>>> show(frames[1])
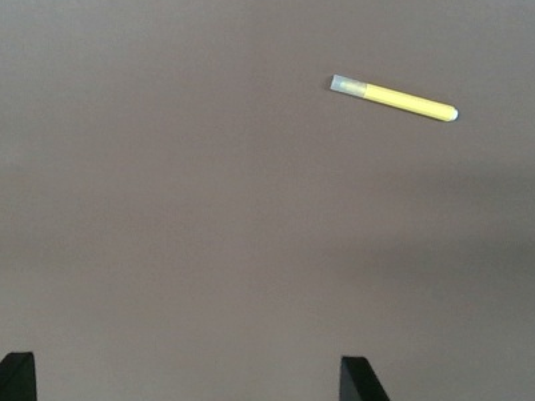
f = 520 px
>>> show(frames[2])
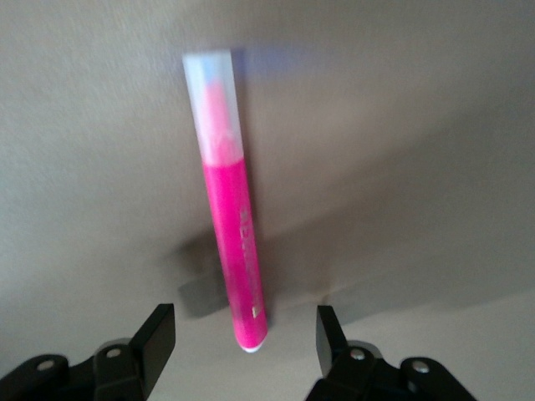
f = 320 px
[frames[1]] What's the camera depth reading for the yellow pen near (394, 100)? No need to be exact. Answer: About 55 centimetres
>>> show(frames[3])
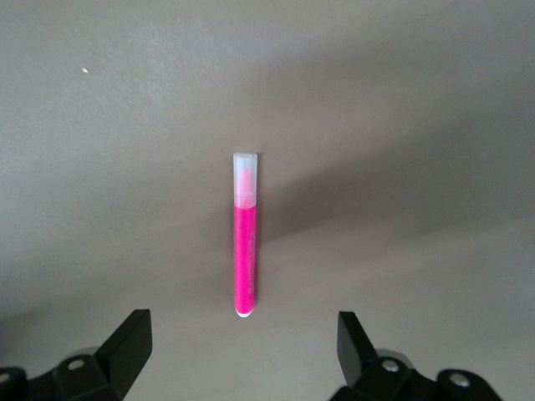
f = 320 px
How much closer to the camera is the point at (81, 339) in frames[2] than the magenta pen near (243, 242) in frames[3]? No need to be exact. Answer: 6 centimetres
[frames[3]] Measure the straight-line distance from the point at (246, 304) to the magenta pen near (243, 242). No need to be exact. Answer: About 6 centimetres
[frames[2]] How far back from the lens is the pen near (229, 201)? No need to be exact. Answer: About 12 centimetres
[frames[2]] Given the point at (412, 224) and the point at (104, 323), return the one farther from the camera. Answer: The point at (104, 323)
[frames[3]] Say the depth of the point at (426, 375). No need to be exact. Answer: About 30 centimetres
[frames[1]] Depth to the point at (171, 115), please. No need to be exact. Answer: About 56 centimetres
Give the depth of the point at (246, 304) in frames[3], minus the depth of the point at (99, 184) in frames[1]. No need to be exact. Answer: -32 centimetres
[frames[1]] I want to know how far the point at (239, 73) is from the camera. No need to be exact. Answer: About 54 centimetres
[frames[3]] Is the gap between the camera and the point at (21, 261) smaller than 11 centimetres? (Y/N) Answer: N
